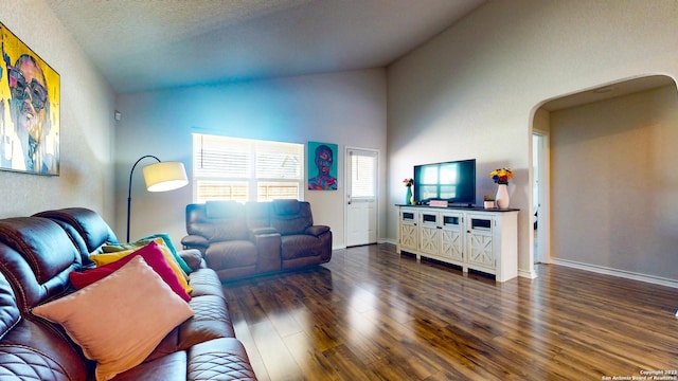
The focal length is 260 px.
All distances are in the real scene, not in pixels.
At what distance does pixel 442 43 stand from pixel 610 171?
3141mm

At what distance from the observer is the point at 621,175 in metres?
3.41

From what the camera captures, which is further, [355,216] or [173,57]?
[355,216]

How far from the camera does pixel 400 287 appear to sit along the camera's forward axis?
2992mm

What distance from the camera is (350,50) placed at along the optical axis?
13.7 feet

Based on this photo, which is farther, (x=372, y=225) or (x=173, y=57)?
(x=372, y=225)

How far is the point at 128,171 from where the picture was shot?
3449mm

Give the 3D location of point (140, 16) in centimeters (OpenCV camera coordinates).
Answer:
(-154, -135, 199)

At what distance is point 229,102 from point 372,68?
10.2 feet

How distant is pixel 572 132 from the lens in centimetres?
387

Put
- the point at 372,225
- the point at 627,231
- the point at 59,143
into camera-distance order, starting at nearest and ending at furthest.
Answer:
the point at 59,143
the point at 627,231
the point at 372,225

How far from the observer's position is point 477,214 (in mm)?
3422

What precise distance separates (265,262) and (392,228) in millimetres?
3074

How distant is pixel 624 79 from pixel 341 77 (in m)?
3.96

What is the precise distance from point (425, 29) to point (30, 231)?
16.6 feet

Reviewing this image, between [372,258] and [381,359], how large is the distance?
8.48 ft

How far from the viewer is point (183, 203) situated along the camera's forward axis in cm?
379

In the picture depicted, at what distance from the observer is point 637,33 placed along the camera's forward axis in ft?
8.30

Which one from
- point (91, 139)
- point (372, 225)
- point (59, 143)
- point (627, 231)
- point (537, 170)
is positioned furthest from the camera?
point (372, 225)

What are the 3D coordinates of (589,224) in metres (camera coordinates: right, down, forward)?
(3.58, 0.49, 3.68)

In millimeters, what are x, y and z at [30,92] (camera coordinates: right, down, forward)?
(-1889, -599, 1572)

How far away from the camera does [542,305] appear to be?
2512mm

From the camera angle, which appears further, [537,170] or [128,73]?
[537,170]
